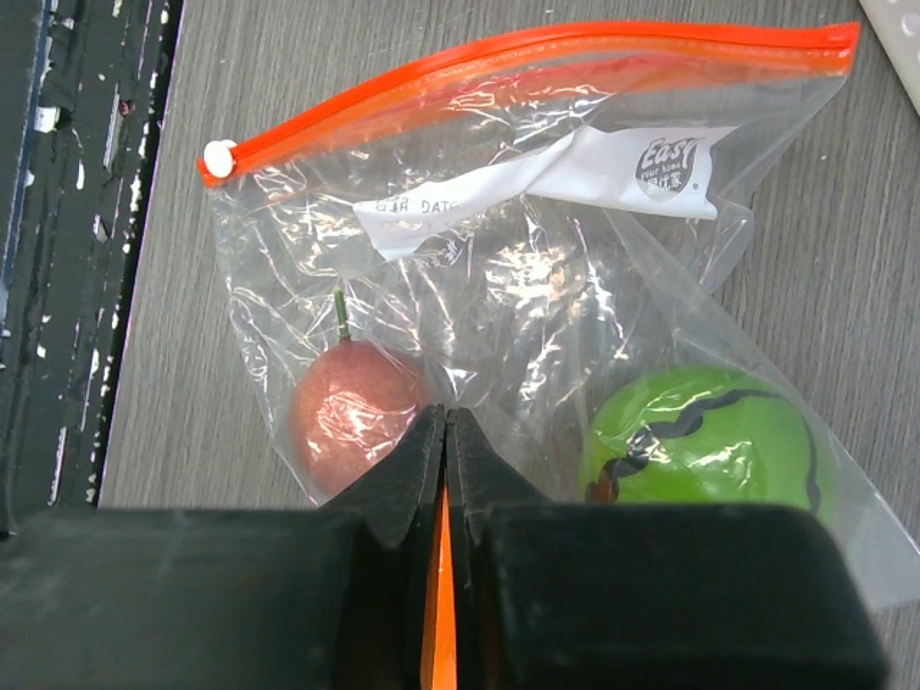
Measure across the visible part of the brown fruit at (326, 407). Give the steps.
Real span ≈ 4.9 cm
Edges: (292, 441), (384, 352)
Span in pixels = sqrt((384 - 292)^2 + (441 - 352)^2) = 128 px
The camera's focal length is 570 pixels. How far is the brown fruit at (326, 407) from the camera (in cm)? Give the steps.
Distance = focal length * real span / span in pixels = 570 * 4.9 / 128 = 21.8 cm
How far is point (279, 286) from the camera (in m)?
0.266
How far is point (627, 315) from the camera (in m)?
0.251
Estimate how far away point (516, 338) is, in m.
0.256
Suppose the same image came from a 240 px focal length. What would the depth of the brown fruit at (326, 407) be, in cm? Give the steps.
Distance = focal length * real span / span in pixels = 240 * 4.9 / 128 = 9.2 cm
